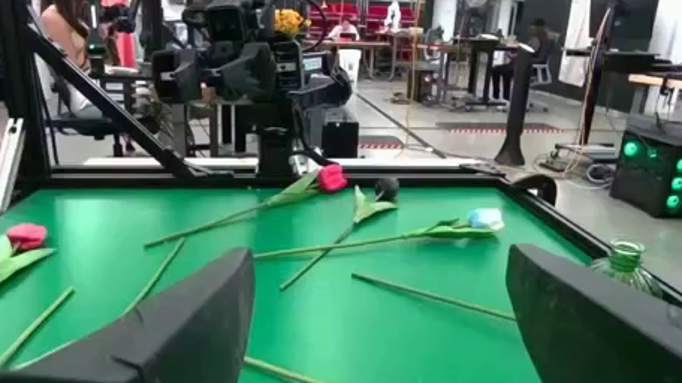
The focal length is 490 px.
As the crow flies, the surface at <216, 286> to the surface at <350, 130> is 105.9 inches.
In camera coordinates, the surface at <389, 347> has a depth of 15.5 inches.
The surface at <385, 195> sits 28.3 inches from the camera.
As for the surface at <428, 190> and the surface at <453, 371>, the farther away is the surface at <428, 190>.
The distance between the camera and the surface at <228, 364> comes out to 3.5 inches.
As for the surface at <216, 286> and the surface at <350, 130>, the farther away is the surface at <350, 130>.
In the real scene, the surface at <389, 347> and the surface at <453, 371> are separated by 2.1 inches, point to point.
